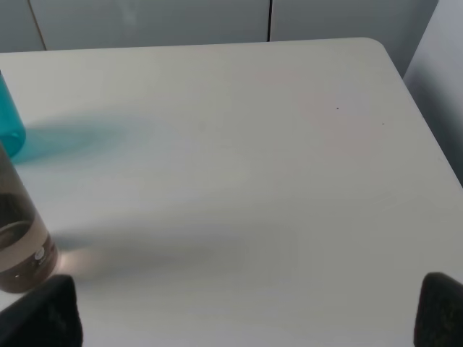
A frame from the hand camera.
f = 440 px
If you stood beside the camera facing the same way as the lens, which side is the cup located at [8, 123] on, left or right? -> Left.
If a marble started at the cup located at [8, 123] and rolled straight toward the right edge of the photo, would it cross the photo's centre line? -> Yes.
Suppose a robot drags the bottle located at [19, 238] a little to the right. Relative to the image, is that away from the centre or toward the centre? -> Toward the centre.
